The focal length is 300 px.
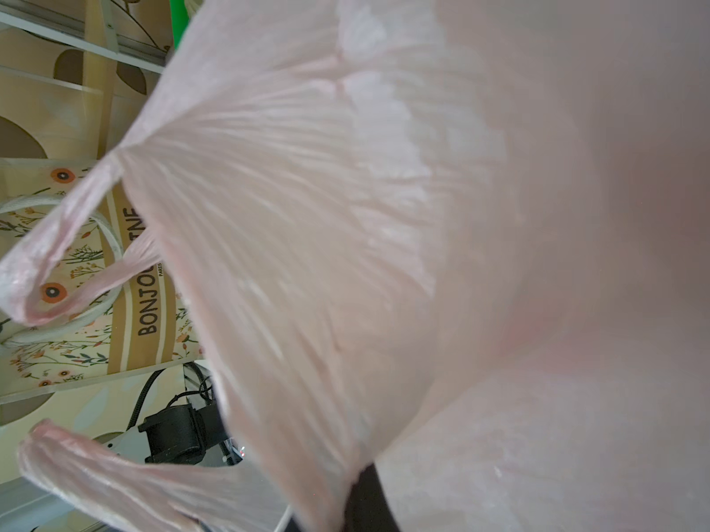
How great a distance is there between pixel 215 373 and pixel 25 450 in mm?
83

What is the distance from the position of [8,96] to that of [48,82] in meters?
0.076

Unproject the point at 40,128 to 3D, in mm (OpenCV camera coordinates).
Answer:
(-659, -270, 585)

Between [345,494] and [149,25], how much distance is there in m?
0.938

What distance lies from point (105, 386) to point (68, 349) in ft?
0.968

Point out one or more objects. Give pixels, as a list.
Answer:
- pink plastic bag [411, 276]

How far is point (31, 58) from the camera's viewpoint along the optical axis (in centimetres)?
58.0

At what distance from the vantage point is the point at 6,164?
39.3 centimetres

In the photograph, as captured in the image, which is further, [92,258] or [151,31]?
[151,31]

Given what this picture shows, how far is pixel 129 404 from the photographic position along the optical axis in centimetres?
68.0

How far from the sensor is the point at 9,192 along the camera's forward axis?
39.0 cm

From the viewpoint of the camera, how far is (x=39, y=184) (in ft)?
1.360

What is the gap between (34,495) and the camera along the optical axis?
332 mm

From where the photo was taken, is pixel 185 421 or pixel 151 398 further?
pixel 151 398

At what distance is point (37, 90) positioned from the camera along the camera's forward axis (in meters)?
0.582

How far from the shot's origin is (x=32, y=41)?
583 millimetres

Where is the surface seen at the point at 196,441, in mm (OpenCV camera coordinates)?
(-247, 256, 456)

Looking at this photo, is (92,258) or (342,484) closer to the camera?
(342,484)
